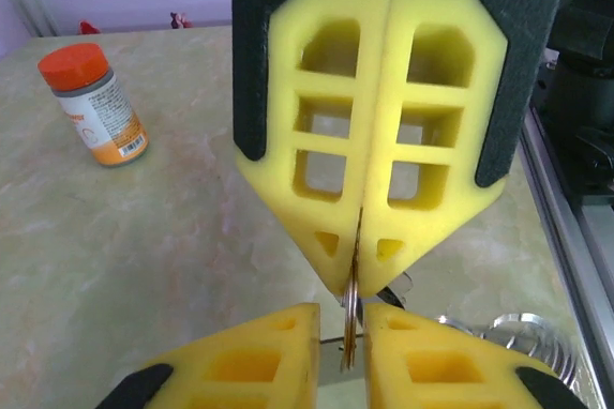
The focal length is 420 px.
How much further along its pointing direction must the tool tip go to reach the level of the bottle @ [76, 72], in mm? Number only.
270
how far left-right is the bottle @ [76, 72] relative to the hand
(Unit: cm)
22.3 left
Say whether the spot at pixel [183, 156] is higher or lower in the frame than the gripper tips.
higher
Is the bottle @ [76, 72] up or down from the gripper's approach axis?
down
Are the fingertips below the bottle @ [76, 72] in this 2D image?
yes
